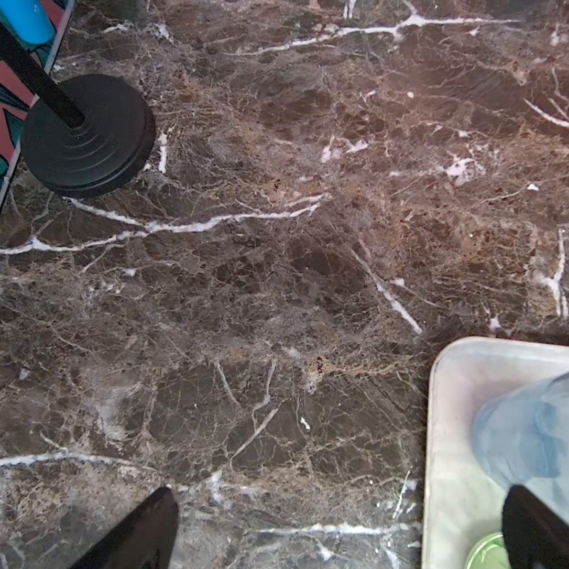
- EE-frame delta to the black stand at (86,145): 0.21 metres left / 0.07 metres up / 0.26 metres forward
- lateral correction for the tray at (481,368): right
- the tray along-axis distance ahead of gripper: 0.15 metres
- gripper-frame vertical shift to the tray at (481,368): 0.07 metres down
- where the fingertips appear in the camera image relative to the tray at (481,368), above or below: below
